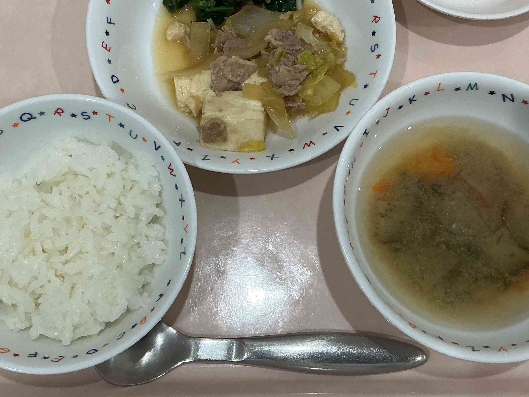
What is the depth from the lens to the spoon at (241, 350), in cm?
32.6
